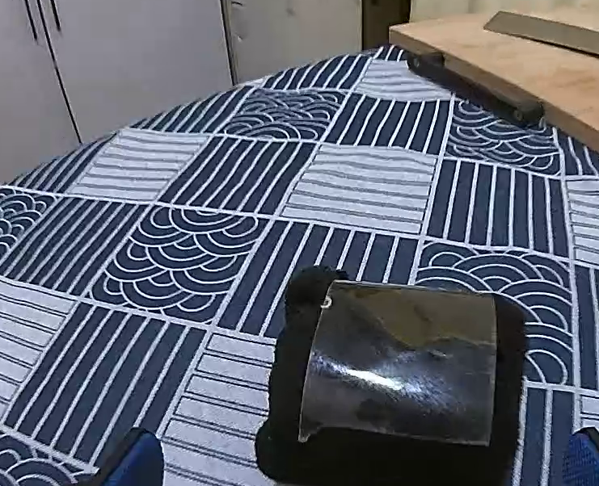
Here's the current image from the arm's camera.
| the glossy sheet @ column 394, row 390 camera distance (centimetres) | 11.7 |
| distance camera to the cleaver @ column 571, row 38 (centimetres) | 40.4 |
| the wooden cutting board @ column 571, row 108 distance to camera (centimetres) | 29.8 |
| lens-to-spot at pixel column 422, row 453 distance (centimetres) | 11.1 |
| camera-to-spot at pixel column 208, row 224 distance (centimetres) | 25.7 |
